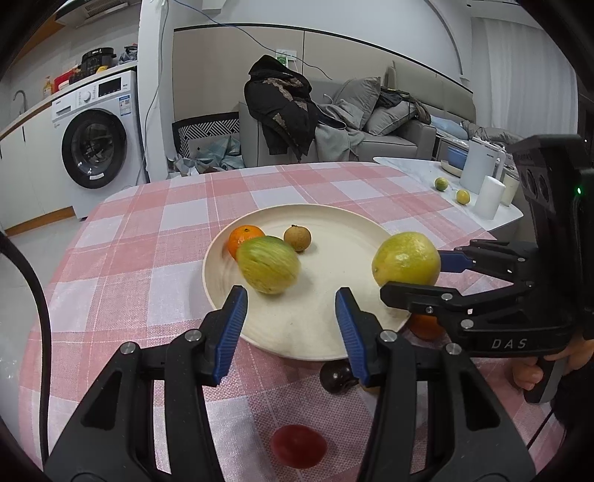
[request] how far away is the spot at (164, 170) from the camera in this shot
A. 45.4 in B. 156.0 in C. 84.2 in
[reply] A
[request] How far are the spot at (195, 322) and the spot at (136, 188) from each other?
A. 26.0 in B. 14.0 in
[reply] B
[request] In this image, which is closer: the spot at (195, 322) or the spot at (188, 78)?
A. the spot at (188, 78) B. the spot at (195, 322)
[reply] B
